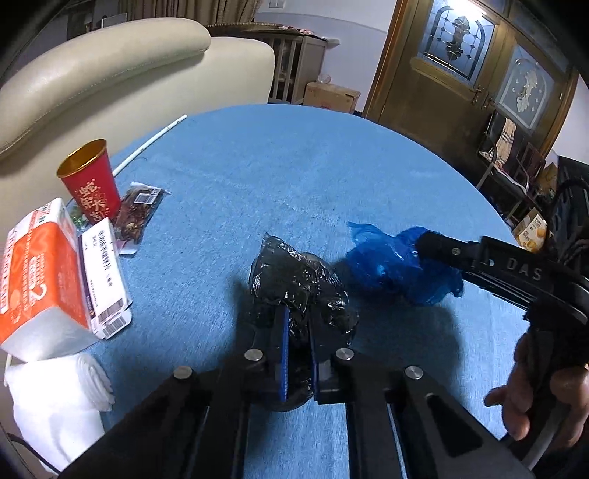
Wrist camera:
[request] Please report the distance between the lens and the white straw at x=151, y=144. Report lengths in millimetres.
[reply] 294 mm
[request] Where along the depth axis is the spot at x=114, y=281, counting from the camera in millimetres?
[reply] 139 mm
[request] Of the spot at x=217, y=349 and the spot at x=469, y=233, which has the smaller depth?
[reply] the spot at x=217, y=349
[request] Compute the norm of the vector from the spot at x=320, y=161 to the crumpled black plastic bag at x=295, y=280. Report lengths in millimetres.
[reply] 240 mm
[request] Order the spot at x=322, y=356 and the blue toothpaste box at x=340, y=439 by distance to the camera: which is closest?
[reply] I can't answer that: there isn't a blue toothpaste box in the photo.
